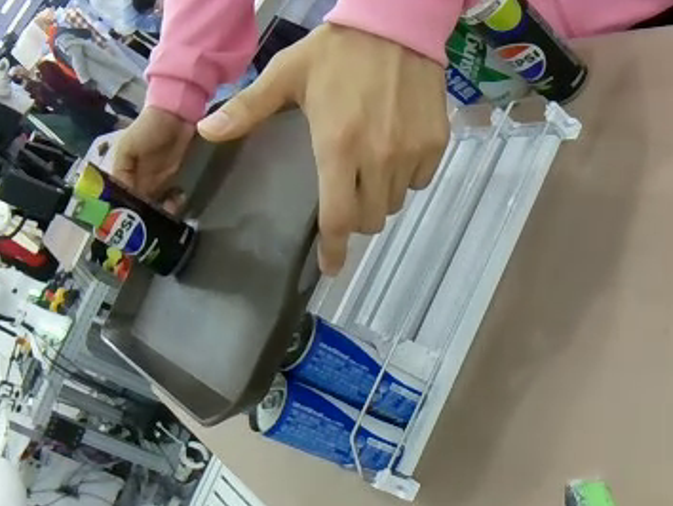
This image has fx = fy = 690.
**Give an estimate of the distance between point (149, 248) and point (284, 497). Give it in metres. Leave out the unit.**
0.294

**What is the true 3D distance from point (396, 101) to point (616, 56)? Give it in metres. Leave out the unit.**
0.321

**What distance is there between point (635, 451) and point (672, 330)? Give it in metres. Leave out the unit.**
0.090

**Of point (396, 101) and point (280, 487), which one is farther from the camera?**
point (280, 487)

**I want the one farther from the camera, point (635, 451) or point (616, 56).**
point (616, 56)

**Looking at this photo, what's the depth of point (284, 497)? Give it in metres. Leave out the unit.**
0.700

